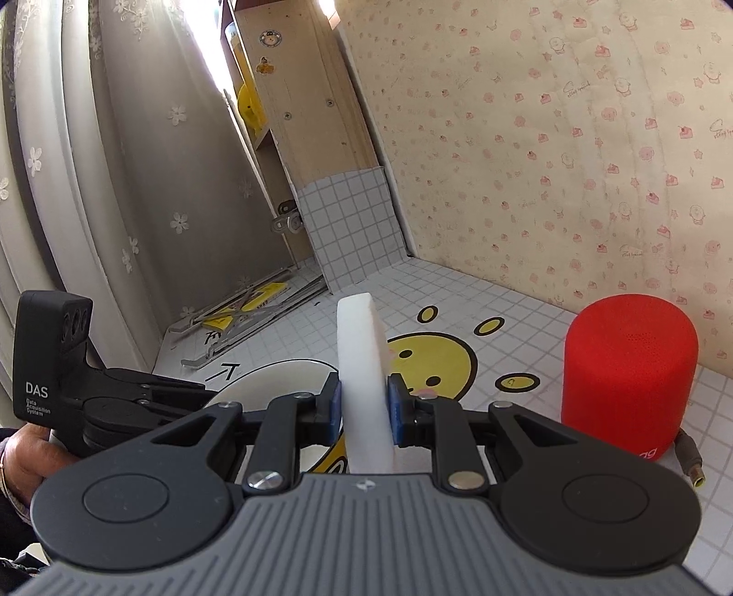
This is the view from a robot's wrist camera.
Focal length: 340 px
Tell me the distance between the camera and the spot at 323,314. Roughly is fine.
The distance between the lens and the spot at 323,314 is 45 cm.
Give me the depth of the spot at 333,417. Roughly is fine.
Along the camera's viewing axis, the spot at 333,417 is 10 cm out.
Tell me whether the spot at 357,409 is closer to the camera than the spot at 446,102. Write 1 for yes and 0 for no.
1
